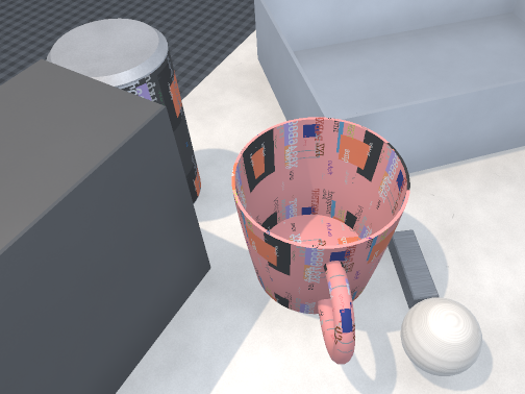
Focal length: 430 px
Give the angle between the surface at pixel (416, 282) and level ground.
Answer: 1 degree.
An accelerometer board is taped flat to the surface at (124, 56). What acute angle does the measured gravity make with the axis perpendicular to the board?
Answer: 0 degrees.
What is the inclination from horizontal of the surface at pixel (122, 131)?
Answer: 0 degrees.
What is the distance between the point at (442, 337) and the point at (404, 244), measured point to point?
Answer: 8 centimetres.
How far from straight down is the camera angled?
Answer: 41 degrees.
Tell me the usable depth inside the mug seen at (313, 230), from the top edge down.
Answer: 8 centimetres.
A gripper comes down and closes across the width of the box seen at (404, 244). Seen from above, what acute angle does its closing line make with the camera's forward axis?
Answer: 84 degrees.
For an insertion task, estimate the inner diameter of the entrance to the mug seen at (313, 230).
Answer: 9 centimetres.
